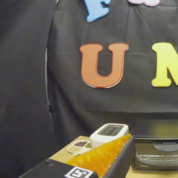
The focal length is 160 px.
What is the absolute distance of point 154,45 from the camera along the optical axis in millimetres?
824

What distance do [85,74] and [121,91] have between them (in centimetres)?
26.0

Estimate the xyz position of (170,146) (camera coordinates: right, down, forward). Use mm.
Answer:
(230, 217, 411)

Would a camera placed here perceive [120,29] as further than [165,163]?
Yes

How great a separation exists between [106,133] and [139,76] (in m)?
0.438

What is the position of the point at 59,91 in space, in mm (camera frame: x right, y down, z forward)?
(-207, 23, 1049)

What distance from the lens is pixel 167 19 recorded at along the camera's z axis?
786mm

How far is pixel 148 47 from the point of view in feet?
2.746

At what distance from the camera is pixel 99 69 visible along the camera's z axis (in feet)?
3.089

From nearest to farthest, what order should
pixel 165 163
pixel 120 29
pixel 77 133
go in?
pixel 165 163, pixel 120 29, pixel 77 133

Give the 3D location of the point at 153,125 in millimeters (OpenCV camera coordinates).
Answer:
(248, 174, 570)

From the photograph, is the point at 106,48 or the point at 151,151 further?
the point at 106,48

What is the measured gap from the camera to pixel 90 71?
3.153ft

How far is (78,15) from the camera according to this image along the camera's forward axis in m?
1.018

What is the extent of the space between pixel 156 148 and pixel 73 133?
0.703 m

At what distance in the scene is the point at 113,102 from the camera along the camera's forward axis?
0.903 m

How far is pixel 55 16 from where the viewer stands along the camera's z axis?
3.409 feet

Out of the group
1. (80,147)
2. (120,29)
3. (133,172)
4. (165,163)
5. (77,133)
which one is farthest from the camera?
(77,133)

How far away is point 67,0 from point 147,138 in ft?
3.888

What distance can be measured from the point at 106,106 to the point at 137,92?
207mm

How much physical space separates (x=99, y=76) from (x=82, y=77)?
115 millimetres

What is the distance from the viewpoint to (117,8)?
91.2 centimetres

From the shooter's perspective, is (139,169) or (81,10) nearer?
(139,169)
